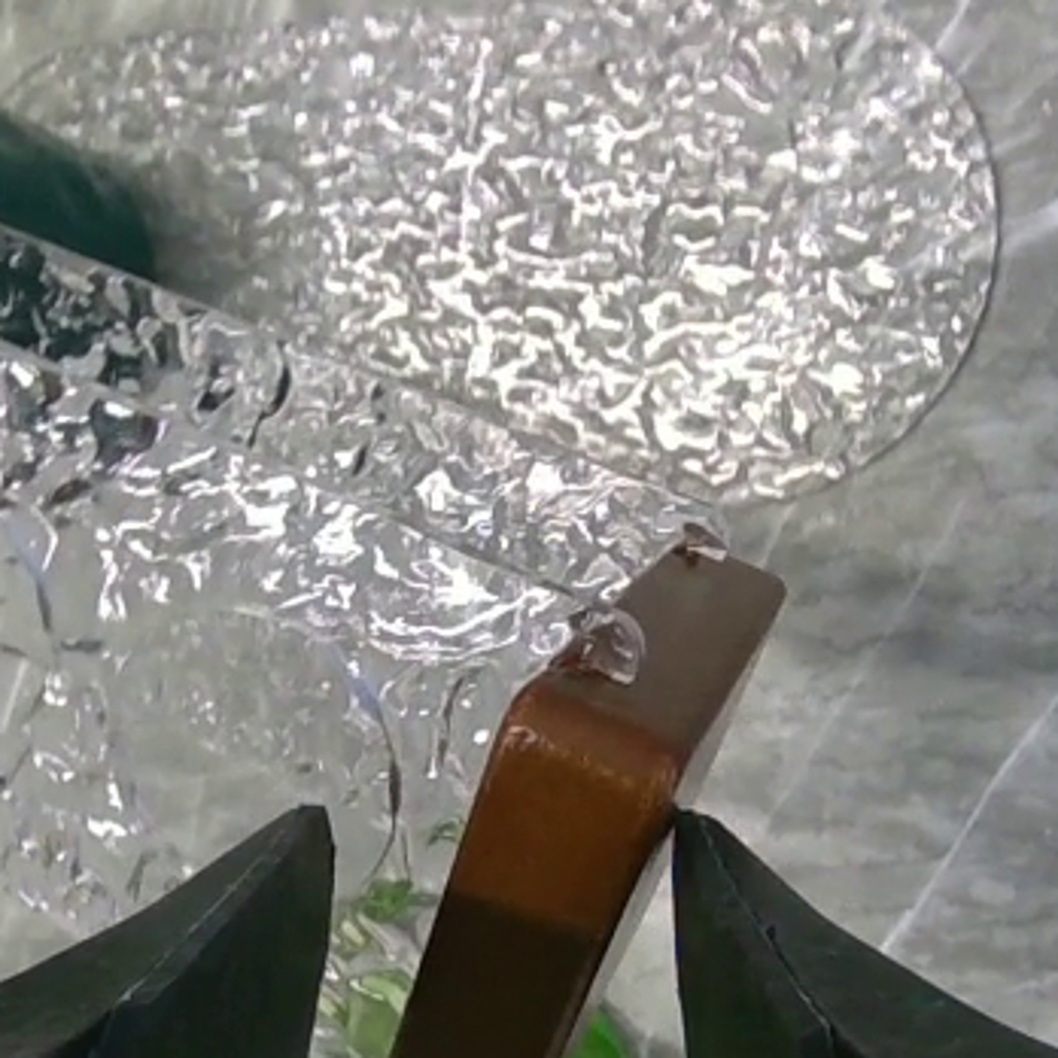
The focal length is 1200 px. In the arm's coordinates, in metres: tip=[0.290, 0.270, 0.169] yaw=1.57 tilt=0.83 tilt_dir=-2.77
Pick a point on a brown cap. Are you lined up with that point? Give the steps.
Brown cap: pixel (594, 758)
Where the gripper would land if lowered vertically: (496, 838)
Offset right in the picture ≈ 0.020 m
Offset up in the picture ≈ 0.014 m
Picture right, in the arm's axes = (cos(yaw), sin(yaw)) = (cos(1.57), sin(1.57)) = (0.001, 1.000)
Picture up, in the arm's axes = (-sin(yaw), cos(yaw)) = (-1.000, 0.001)
Move = offset right × picture right + offset up × picture up = 0.020 × (0.001, 1.000) + 0.014 × (-1.000, 0.001) = (-0.014, 0.020) m
New position = tip + move = (0.290, 0.270) + (-0.014, 0.020) = (0.276, 0.290) m
Length of the move = √((-0.014)² + 0.020²) = 0.024 m
Lined up (within 0.02 m)? 0.024 ≥ 0.02, so no
